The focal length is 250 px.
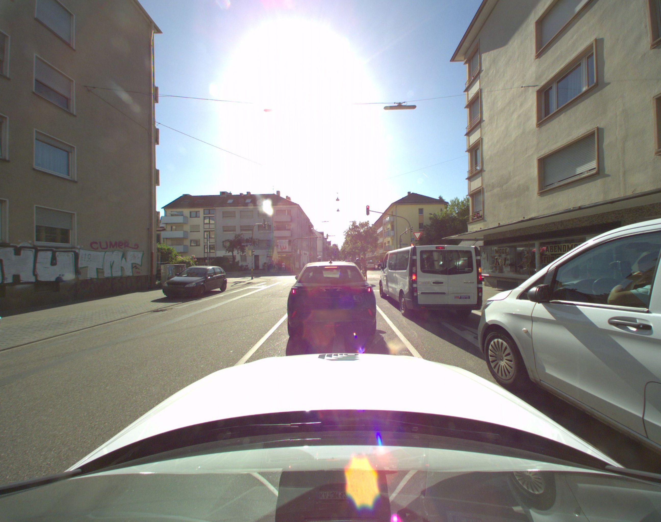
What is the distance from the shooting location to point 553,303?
2.37 m

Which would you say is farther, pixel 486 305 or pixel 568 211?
pixel 568 211

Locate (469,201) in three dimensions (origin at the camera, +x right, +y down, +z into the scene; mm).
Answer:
(8363, -3560, 15360)

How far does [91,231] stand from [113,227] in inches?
42.9

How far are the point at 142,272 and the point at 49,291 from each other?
434 centimetres

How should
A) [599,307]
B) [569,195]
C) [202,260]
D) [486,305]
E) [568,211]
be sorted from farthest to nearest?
1. [202,260]
2. [569,195]
3. [568,211]
4. [486,305]
5. [599,307]

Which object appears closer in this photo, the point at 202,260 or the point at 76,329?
the point at 76,329

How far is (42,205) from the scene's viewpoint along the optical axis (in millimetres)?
9170

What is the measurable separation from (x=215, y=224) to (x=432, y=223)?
130ft

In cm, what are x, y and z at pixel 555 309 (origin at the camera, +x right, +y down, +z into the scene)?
(206, 46, 231)

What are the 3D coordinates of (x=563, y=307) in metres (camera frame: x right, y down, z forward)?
(2.08, 0.43, 2.26)

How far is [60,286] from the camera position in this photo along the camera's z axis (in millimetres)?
9821

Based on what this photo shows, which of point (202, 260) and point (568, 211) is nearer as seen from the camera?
point (568, 211)

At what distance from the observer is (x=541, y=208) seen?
9.97 metres

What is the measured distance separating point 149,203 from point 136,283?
15.1ft

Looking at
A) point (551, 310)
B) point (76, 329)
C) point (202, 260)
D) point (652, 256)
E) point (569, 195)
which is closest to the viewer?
point (652, 256)

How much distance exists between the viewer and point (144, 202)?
14.1 metres

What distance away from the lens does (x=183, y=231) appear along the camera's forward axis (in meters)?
46.6

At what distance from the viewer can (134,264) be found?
13275 millimetres

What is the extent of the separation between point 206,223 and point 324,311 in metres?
51.7

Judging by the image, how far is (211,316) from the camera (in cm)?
722

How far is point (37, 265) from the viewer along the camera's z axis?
9.04 metres

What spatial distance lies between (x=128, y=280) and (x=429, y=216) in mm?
45329
